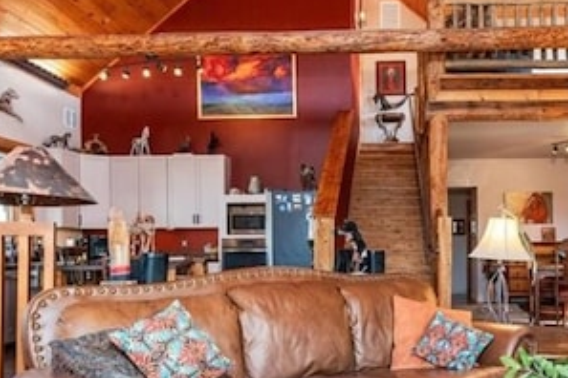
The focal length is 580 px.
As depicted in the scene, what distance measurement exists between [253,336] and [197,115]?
5998 mm

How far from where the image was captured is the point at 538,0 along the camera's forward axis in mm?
5813

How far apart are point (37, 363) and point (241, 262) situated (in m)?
4.87

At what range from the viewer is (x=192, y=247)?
7841mm

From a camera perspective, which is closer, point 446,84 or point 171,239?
point 446,84

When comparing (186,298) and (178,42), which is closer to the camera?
(186,298)

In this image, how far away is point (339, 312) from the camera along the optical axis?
2.85m

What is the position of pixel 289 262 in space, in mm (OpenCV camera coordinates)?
(96, 874, 6832)

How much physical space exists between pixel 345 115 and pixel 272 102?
4.74 feet

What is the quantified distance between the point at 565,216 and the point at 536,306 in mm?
3814

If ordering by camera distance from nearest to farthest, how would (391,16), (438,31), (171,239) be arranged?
(438,31), (171,239), (391,16)

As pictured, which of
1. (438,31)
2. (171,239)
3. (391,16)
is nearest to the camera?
(438,31)

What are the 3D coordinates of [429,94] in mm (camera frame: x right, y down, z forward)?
(1517, -968, 5946)

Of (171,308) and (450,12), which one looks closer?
(171,308)

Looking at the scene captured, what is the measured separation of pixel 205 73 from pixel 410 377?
21.1ft

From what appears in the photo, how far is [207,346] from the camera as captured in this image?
2.25 metres

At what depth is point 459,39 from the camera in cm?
514

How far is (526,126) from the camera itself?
647cm

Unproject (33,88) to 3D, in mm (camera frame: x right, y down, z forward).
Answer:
(-2879, -1142, 7577)

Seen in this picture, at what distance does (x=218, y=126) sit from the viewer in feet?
27.0

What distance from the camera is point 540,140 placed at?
24.1ft

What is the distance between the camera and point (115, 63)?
8.28m

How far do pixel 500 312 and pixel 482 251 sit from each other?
1087mm
